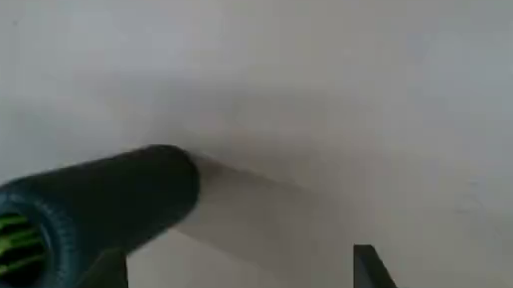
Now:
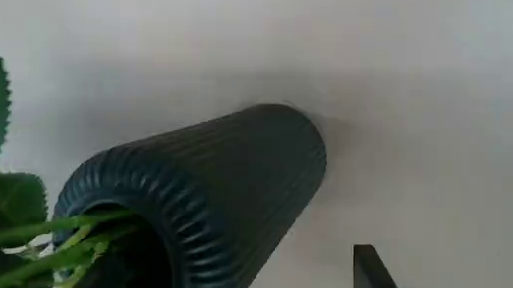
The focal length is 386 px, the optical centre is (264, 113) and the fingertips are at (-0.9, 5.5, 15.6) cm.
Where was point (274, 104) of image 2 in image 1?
[165, 145]
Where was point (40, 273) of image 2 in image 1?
out of view
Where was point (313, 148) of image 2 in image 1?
[185, 188]
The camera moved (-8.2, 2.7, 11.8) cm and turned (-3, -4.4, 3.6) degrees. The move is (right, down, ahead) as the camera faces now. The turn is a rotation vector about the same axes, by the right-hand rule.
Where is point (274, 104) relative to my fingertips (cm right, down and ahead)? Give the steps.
In image 1: (165, 145)
Lens distortion: small
Without the rotation = (165, 145) rotated by (3, 4.4, -3.6) degrees = (198, 129)
Parallax in x = 198 - 274 = -76 px
Pixels from centre = 198 - 264 = -66 px
Depth = (focal length * move right - pixels from centre * move ahead) / parallax = (386 * (-8.2) - (-66) * 11.8) / (-76) = (-3165.2 - (-778.8)) / (-76) = -2386.4 / (-76) = 31.4 cm
Right of the camera = (x - centre x) * depth / focal length = (274 - 264) * 31.4 / 386 = 0.8 cm
Down from the camera = (y - centre y) * depth / focal length = (104 - 113) * 31.4 / 386 = -0.7 cm
From the fingertips = (right, down, depth) - fingertips = (0.8, -0.7, 31.4) - (-0.9, 5.5, 15.6) = (1.7, -6.2, 15.8) cm
Between the fingers? no
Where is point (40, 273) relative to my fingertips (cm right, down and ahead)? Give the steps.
In image 1: out of view, so can't triangulate
Depth: about 14.1 cm
Right of the camera = (x - centre x) * depth / focal length = (40 - 264) * 14.1 / 386 = -8.2 cm
Down from the camera = (y - centre y) * depth / focal length = (273 - 113) * 14.1 / 386 = 5.8 cm
From the fingertips = (right, down, depth) - fingertips = (-8.2, 5.8, 14.1) - (-0.9, 5.5, 15.6) = (-7.3, 0.3, -1.5) cm
Between the fingers? no
